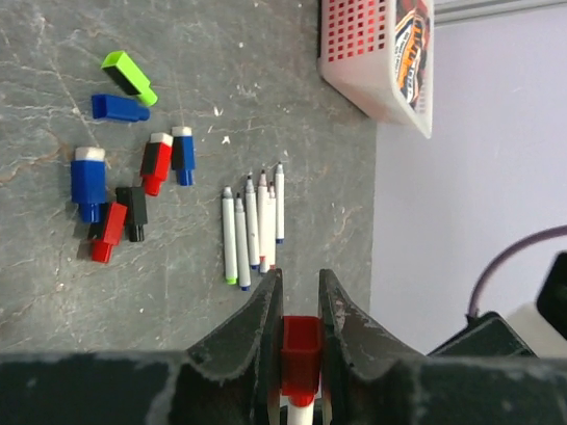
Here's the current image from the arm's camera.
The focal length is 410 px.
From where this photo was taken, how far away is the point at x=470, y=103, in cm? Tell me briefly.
75.7 cm or so.
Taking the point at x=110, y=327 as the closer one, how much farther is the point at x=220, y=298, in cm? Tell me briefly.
Just about 9.7 cm.
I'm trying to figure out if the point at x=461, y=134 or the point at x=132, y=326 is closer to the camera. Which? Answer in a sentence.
The point at x=132, y=326 is nearer the lens.
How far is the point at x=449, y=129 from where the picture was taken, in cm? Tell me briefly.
77.2 cm from the camera.
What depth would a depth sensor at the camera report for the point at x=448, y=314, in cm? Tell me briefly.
75.9 cm, roughly.
